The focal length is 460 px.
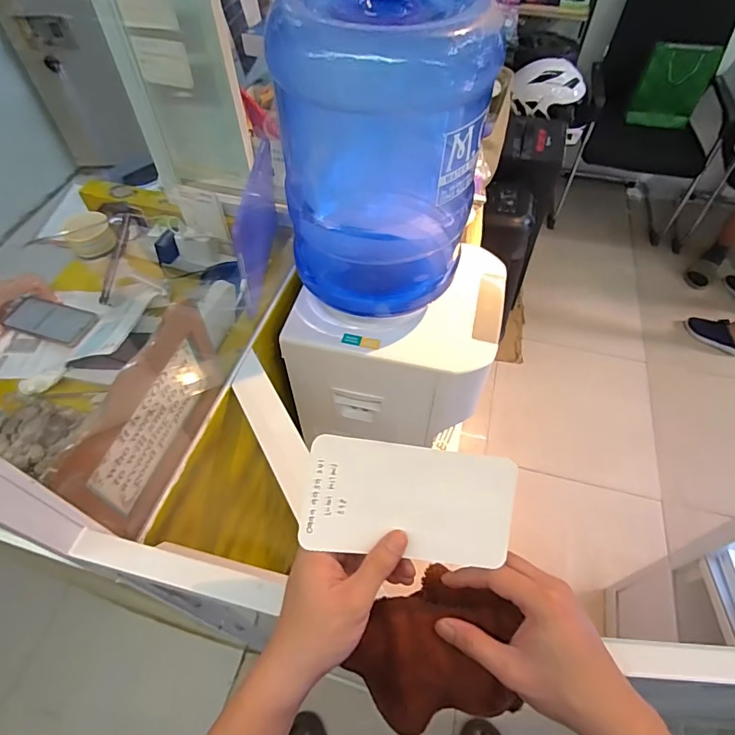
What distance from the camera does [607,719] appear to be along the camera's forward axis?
30.9cm

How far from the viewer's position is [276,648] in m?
0.332

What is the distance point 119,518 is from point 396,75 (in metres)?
0.554

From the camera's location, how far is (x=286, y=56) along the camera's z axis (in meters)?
0.475

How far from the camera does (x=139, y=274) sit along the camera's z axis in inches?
32.10

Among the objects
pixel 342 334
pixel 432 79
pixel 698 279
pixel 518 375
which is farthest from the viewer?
pixel 698 279

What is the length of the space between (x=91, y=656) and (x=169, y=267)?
1172 mm

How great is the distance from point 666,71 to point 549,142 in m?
0.992

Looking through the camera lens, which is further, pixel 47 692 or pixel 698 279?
pixel 698 279

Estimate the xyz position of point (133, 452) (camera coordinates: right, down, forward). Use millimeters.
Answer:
(-250, 90, 493)

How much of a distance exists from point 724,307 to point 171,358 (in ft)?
7.935

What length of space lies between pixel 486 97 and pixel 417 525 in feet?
1.478

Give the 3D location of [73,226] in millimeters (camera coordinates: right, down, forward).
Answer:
(-528, -254, 830)

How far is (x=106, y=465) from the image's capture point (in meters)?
0.453

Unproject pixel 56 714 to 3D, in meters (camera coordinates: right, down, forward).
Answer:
(-0.844, 0.942, 1.256)

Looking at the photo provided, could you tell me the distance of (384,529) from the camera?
1.180 ft

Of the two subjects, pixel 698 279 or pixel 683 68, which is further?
pixel 698 279

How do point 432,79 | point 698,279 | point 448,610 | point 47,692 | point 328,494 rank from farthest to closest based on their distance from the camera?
point 698,279 > point 47,692 > point 432,79 > point 448,610 > point 328,494

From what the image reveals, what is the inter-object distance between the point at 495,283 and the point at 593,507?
111.1cm

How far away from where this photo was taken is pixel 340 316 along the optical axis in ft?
2.507

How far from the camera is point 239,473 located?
76.1 cm

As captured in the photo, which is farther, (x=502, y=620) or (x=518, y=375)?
(x=518, y=375)

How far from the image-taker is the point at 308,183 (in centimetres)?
57.8
